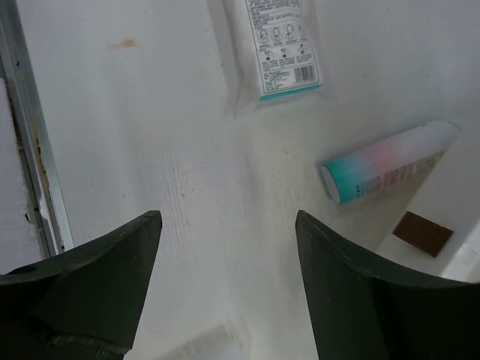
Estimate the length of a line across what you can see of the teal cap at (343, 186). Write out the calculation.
Actual span ≈ 4.1 cm
Edges: (333, 160), (349, 201)
Span in pixels = √((349 − 333)² + (201 − 160)²) = 44 px
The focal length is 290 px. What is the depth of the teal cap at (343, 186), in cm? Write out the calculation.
Distance from the camera = focal length × actual span / span in pixels = 290 × 4.1 / 44 = 27.0 cm
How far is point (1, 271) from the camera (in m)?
0.328
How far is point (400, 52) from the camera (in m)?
0.289
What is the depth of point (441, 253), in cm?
17.3
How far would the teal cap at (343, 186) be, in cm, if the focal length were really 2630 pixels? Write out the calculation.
Distance from the camera = focal length × actual span / span in pixels = 2630 × 4.1 / 44 = 245.1 cm
